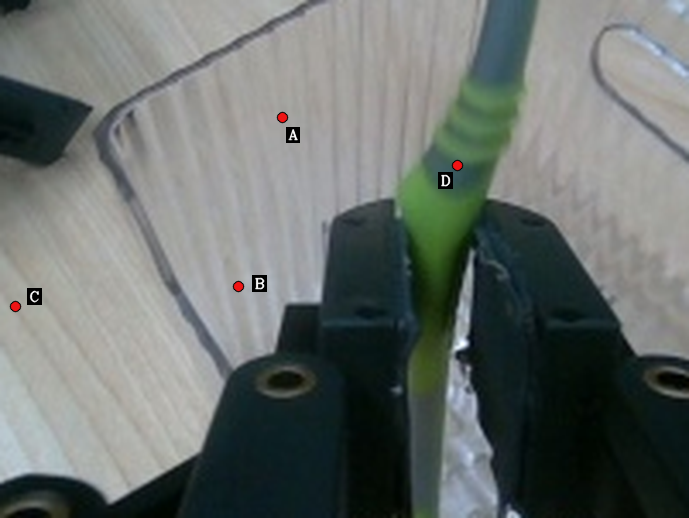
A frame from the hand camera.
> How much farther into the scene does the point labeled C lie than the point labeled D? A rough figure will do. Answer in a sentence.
My estimate is 124 mm.
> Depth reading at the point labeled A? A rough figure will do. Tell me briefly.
141 mm.
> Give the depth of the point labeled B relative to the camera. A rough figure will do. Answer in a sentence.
I'd estimate 159 mm.
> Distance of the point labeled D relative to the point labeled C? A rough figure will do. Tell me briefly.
Approximately 167 mm.
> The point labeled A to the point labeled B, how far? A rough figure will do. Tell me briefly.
Around 39 mm.
